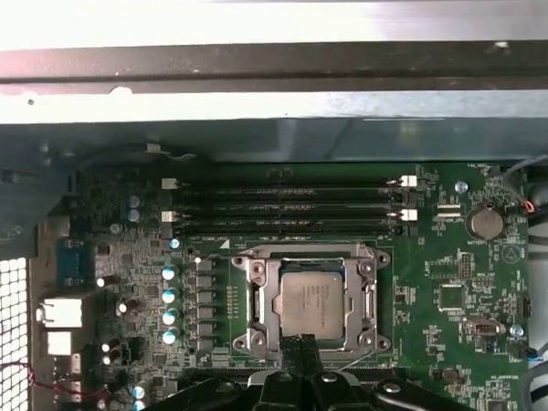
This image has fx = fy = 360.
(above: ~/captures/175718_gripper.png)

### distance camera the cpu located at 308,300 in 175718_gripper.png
22.8 cm.

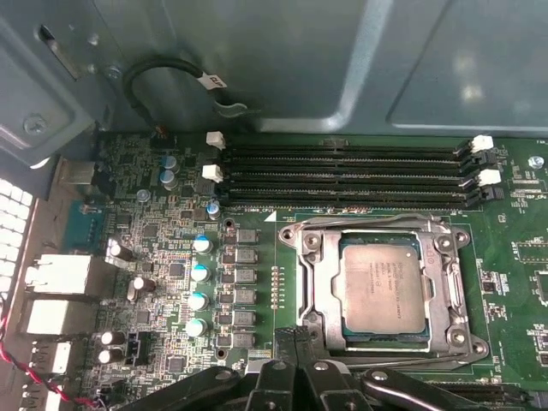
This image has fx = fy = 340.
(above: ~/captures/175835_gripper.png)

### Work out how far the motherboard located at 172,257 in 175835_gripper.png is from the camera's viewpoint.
18.1 cm.

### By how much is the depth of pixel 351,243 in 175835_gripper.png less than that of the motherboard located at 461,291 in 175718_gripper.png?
5.5 cm.

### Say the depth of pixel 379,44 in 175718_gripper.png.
8.7 cm.

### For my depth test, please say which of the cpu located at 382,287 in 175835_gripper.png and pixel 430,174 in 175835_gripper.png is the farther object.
Pixel 430,174 in 175835_gripper.png.

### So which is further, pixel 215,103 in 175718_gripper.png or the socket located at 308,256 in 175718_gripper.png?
The socket located at 308,256 in 175718_gripper.png.

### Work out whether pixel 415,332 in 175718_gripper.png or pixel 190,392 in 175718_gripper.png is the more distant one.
Pixel 415,332 in 175718_gripper.png.

